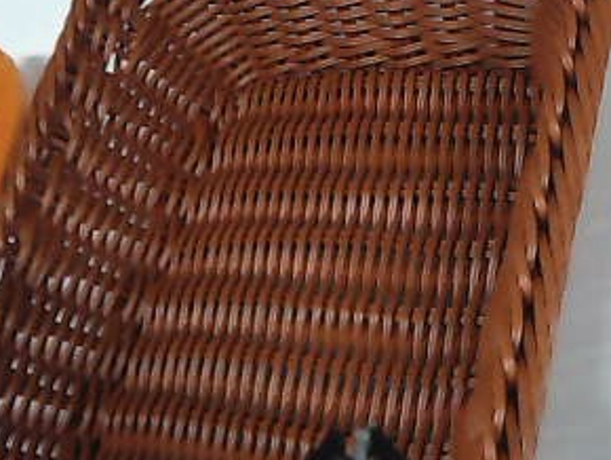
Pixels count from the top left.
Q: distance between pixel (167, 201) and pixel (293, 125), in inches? 2.2 inches
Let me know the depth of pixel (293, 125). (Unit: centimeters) 35.7 centimeters
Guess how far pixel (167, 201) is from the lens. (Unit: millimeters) 363 millimeters
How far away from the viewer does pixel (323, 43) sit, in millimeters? 353 millimeters
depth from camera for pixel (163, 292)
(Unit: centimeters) 34.7 centimeters
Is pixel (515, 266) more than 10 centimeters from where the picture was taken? Yep
